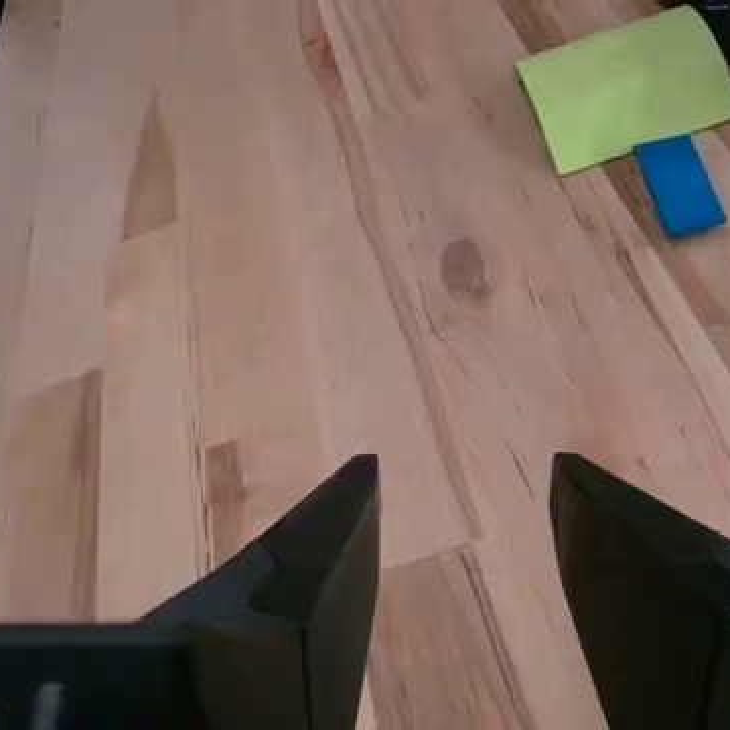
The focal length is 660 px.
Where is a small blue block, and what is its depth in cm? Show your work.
Pixel: (690, 211)
Endpoints: (652, 195), (707, 174)
Size in the image = √((707 - 652)² + (195 - 174)²) = 59 px
Actual size ≈ 2.1 cm
Distance = focal length × actual size / size in the image = 660 × 2.1 / 59 = 23.5 cm
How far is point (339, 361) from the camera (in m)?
0.244
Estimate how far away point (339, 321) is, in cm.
25.4
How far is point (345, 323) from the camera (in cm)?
25.3
